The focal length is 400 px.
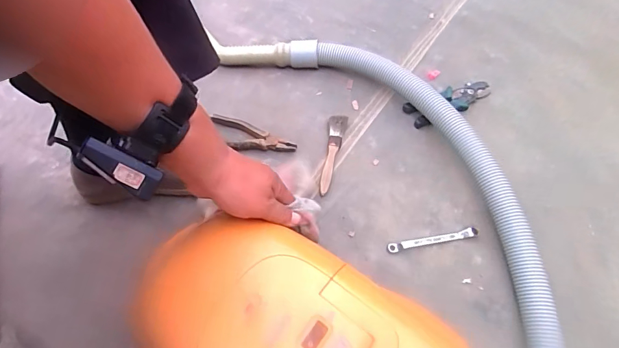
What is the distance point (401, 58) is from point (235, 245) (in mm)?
539

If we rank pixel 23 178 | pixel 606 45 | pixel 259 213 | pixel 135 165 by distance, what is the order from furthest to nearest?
pixel 606 45 → pixel 23 178 → pixel 259 213 → pixel 135 165

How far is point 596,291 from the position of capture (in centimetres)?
54.1

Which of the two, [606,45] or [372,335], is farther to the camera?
[606,45]

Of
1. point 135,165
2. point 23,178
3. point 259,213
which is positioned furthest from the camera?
point 23,178

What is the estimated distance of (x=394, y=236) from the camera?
0.59 metres

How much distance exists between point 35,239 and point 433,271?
0.60 meters

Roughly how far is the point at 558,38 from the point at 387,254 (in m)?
0.58

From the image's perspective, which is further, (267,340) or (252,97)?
(252,97)

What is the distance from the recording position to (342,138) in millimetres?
674

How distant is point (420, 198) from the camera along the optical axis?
2.043 feet

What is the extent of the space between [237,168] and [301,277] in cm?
12.3

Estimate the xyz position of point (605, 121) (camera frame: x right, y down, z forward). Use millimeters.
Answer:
(521, -93, 696)

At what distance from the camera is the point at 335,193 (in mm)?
628

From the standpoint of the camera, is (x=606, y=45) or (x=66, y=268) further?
(x=606, y=45)

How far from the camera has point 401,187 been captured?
63.0cm

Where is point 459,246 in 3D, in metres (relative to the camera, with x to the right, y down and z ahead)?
(0.221, 0.107, 0.584)

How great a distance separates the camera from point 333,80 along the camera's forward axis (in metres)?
0.74

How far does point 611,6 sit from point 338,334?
925mm

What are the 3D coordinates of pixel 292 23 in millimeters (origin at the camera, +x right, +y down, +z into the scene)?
(-35, -315, 829)

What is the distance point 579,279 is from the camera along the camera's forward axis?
0.55 m

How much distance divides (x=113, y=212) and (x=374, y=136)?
0.45 meters

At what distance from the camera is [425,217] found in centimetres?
60.8
